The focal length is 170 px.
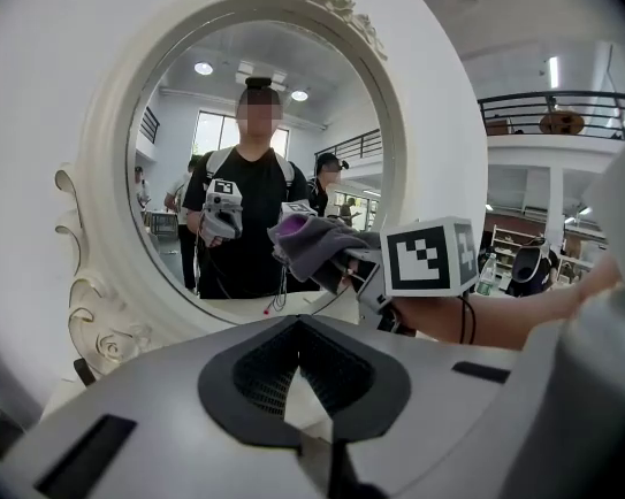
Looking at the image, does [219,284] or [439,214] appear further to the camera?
[219,284]

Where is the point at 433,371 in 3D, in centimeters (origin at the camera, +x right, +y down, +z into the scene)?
(4.5, 4.5, 5.1)

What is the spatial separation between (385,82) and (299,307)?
0.753 metres

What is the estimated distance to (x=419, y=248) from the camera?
135 mm

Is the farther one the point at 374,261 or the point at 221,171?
the point at 221,171

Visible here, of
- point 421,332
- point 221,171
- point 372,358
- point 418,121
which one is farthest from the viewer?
point 221,171

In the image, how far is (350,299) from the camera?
13.31 inches

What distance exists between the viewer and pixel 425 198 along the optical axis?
14.46 inches

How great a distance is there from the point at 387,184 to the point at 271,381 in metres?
0.388

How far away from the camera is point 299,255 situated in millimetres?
236

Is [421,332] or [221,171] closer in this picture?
[421,332]

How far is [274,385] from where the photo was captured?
8.4 cm

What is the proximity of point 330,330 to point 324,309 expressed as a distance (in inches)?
9.50

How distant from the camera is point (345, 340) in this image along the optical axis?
0.079 m

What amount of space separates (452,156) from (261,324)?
657 millimetres

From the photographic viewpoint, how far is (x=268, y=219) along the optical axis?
62.0cm

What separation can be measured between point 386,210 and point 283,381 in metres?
0.351

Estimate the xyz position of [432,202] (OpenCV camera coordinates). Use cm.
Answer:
(30.6, -11.3, 39.0)

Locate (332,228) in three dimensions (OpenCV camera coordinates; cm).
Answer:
(2.7, -3.0, 24.0)

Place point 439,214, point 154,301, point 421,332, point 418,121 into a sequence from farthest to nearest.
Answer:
point 439,214
point 418,121
point 421,332
point 154,301

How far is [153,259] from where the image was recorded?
6.69 inches

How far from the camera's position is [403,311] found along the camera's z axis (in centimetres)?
18.3

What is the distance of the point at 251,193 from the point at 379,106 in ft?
1.600
